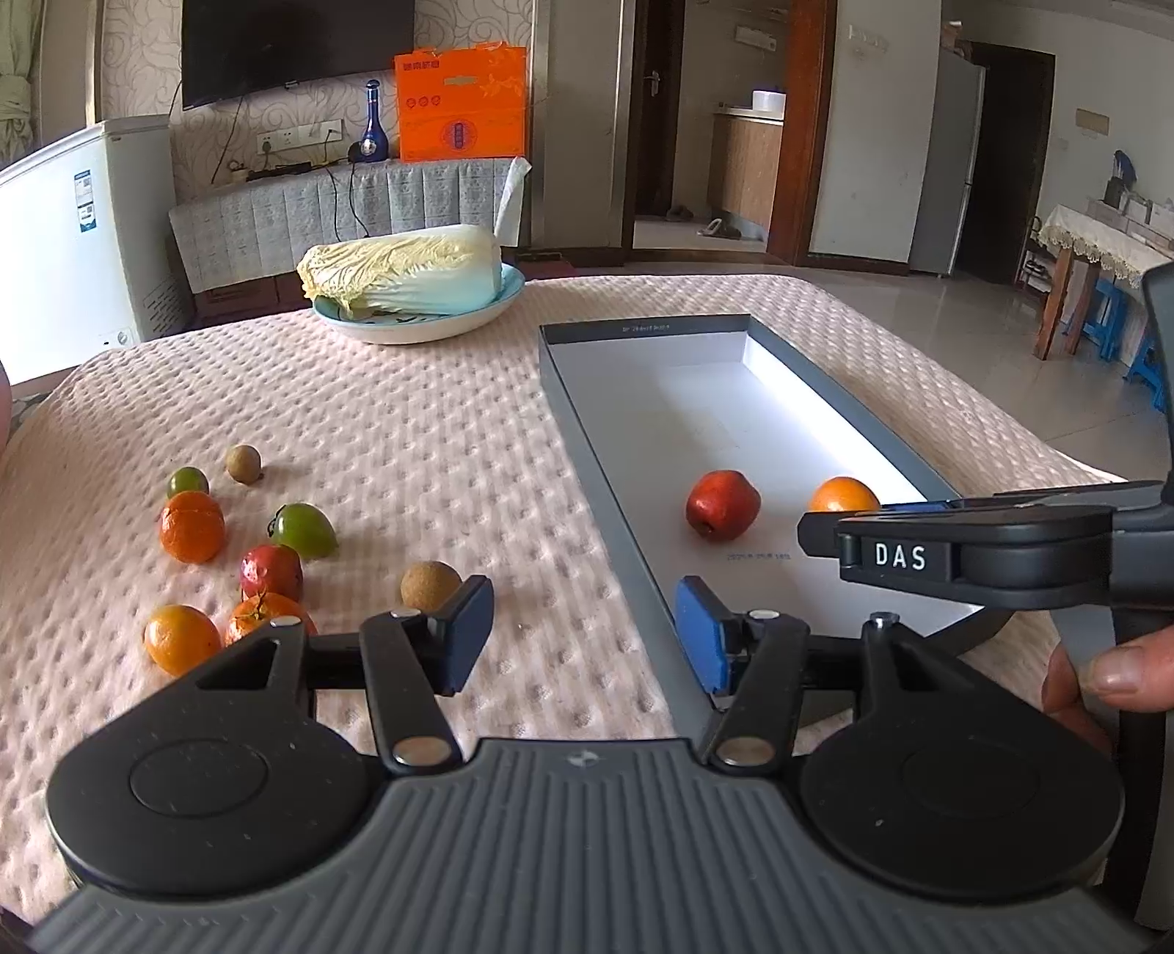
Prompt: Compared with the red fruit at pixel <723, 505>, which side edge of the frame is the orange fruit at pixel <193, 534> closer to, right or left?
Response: left

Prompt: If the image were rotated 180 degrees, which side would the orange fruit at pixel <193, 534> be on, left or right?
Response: right

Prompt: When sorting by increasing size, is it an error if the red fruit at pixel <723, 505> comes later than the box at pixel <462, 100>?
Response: yes

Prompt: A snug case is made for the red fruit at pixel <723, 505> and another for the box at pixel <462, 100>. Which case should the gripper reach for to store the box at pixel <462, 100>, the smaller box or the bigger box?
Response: the bigger box

